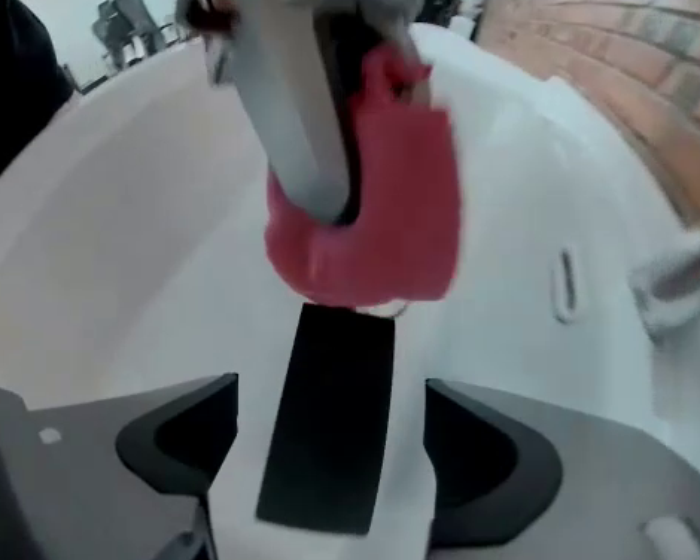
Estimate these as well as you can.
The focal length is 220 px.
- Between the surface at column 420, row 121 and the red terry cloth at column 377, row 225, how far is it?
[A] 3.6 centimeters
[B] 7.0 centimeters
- A
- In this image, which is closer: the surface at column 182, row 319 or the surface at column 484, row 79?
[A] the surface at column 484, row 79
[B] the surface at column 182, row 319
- B
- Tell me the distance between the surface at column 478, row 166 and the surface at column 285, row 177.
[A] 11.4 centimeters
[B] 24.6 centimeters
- B
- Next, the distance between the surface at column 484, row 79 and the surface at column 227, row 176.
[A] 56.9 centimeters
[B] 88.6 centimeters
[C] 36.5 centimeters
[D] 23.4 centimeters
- C
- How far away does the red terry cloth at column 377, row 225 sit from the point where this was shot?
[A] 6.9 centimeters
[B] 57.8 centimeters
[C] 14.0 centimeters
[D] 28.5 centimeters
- A
